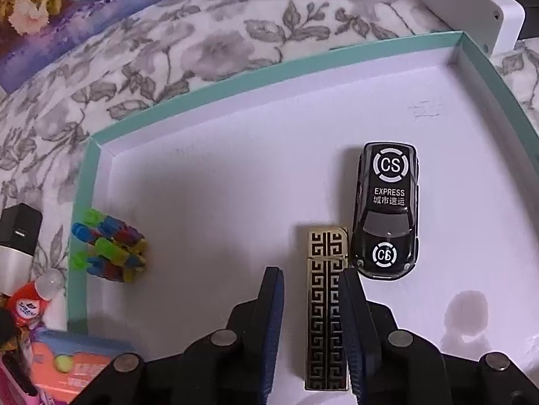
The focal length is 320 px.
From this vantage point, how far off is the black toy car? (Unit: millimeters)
147 mm

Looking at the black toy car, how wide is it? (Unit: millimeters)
30 mm

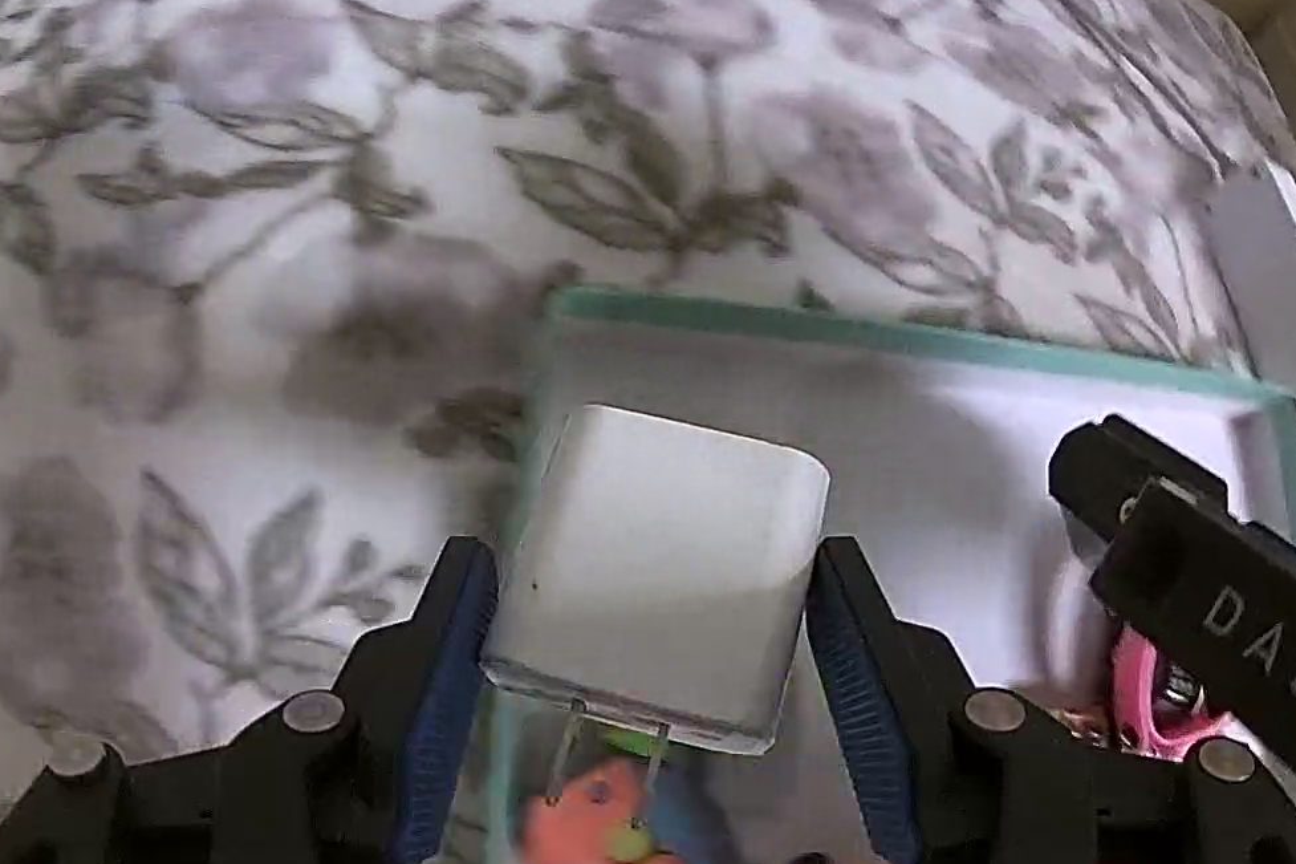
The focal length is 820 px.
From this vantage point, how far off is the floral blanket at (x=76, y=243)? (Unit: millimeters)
206 mm

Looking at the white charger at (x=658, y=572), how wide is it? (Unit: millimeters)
41 mm

